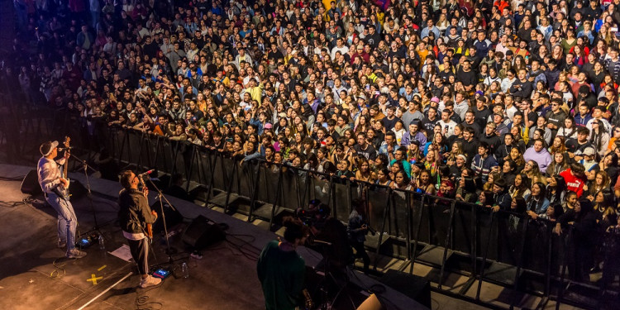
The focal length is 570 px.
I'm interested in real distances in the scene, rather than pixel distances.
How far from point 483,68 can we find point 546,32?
6.78 feet

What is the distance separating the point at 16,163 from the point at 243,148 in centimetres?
761

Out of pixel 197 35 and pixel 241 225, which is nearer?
pixel 241 225

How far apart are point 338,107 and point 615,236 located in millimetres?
7034

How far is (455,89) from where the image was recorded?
1270cm

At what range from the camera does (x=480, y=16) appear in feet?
47.4

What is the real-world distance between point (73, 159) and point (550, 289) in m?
12.3

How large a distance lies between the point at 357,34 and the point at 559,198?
27.6 ft

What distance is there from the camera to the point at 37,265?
9.23 meters

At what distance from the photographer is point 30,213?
11.2 meters

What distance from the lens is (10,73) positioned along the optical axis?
824 inches

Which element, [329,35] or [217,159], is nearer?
[217,159]

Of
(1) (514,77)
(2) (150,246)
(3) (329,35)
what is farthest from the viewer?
(3) (329,35)

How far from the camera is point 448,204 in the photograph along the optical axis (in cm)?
966

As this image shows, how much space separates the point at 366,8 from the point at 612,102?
7483 mm

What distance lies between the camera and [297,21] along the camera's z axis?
17.6 metres

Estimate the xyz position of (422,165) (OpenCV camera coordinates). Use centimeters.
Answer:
(210, 20, 1063)

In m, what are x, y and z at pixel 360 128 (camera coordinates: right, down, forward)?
(1.13, -0.59, 12.58)

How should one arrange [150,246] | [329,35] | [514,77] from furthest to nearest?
1. [329,35]
2. [514,77]
3. [150,246]

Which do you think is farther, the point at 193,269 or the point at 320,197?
the point at 320,197

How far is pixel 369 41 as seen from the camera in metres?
15.8

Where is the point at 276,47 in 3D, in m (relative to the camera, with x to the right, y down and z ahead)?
(-1.00, -3.20, 16.88)

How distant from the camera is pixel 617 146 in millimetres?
9914
